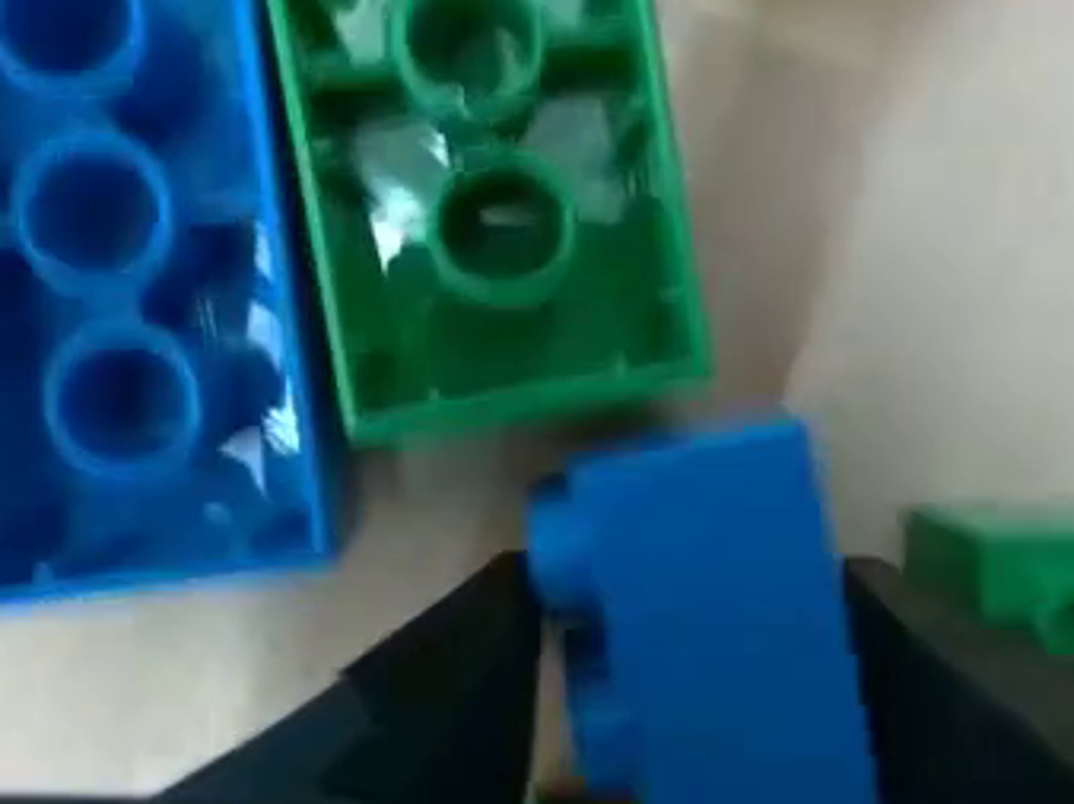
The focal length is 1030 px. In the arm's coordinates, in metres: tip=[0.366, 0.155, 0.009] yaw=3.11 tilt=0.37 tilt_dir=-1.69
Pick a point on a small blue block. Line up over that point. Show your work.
Small blue block: pixel (710, 649)
Spot straight below the gripper: (694, 601)
Offset right in the image ≈ -0.002 m
Offset up in the image ≈ 0.002 m
Image right, in the arm's axes = (cos(yaw), sin(yaw)) = (cos(3.11), sin(3.11)) = (-1.000, 0.032)
Image up, in the arm's axes = (-sin(yaw), cos(yaw)) = (-0.032, -1.000)
Move = offset right * image right + offset up * image up = -0.002 * (-1.000, 0.032) + 0.002 * (-0.032, -1.000) = (0.002, -0.002) m
Goal = tip + move = (0.366, 0.155) + (0.002, -0.002) = (0.368, 0.153) m
Distance to move = sqrt(0.002^2 + (-0.002)^2) = 0.003 m
Lined up before moving (within 0.02 m)? 0.003 < 0.02, so yes
